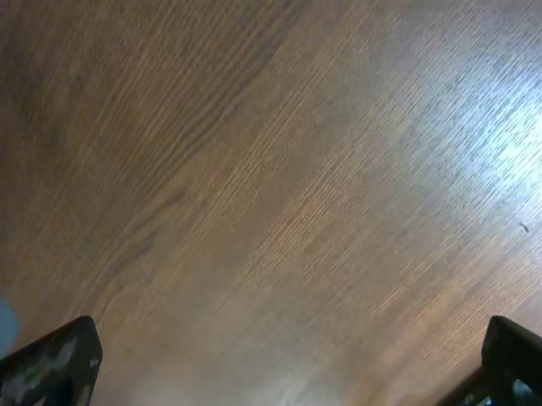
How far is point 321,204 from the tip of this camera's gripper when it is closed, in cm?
17.7

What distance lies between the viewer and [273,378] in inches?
13.03

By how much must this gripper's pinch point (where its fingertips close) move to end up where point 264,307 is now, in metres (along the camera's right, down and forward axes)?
(-0.011, 0.051, 0.206)

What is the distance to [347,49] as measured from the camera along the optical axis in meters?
0.23

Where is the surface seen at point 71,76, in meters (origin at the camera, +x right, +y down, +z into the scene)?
(-0.124, -0.079, 0.236)

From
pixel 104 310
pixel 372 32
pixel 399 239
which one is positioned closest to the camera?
pixel 372 32

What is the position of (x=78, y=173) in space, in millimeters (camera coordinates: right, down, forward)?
(-132, -21, 260)

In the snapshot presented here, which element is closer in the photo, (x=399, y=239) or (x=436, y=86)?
(x=436, y=86)

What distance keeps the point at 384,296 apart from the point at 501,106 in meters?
0.17

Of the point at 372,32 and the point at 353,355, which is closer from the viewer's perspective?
the point at 372,32

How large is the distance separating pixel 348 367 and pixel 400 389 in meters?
0.06

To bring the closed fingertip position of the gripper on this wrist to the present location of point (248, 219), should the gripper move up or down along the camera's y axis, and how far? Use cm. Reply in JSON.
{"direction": "up", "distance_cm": 2.3}

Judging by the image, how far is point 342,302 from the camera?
29.9 centimetres

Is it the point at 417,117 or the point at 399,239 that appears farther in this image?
the point at 399,239

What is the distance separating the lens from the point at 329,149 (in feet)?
0.82

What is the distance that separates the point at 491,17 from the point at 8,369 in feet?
0.91

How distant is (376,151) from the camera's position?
25.0 cm

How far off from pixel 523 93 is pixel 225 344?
0.975 ft

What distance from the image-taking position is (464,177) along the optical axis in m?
0.26

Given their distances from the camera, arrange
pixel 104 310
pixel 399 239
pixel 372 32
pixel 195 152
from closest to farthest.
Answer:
pixel 372 32 < pixel 195 152 < pixel 399 239 < pixel 104 310

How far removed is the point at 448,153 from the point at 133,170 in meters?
0.22

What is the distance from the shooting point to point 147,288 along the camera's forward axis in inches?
11.61

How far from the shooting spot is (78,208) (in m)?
0.27

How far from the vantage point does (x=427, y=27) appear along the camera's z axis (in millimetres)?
220

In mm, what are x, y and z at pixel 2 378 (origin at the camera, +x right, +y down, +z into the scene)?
(-46, 30, 67)

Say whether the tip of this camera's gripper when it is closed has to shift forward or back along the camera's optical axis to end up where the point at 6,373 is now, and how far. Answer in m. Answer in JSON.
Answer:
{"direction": "back", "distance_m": 0.027}

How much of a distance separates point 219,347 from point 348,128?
0.21 metres
